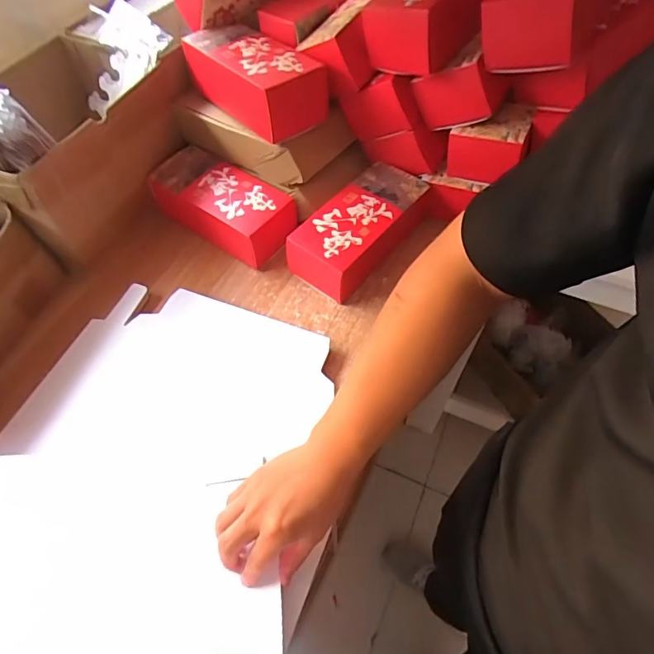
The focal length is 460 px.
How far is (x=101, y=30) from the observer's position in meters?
0.586

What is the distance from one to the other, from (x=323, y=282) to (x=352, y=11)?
32.1 cm

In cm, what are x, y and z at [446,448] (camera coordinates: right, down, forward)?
(31.9, 32.6, 122.5)

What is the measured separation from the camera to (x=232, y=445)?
493 millimetres

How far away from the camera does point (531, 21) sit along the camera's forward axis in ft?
1.462

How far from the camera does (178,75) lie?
2.003 feet

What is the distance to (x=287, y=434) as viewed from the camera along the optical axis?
49.4 cm

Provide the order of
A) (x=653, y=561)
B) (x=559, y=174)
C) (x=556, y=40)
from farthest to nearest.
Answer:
(x=556, y=40)
(x=559, y=174)
(x=653, y=561)

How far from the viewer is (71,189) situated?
1.722 feet

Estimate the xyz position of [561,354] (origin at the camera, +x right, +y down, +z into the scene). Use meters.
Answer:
(0.569, 0.067, 1.114)

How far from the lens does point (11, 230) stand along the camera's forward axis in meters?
0.511

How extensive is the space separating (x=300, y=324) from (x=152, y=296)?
0.199m

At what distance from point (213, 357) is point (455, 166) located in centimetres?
39.6

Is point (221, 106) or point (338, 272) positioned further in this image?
point (221, 106)

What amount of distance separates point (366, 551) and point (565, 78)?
107.9cm

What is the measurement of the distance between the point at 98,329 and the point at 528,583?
0.513m

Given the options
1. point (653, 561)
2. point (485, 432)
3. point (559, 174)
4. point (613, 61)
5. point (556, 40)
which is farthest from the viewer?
point (485, 432)

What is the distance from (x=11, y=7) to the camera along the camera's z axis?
0.601 metres

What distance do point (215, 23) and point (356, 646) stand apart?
1256 millimetres

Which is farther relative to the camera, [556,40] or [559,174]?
[556,40]

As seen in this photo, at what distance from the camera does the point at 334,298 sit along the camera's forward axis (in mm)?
595

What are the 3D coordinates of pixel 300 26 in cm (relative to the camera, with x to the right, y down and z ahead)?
(-3.2, -37.2, 56.6)

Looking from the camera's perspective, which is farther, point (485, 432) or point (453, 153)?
point (485, 432)
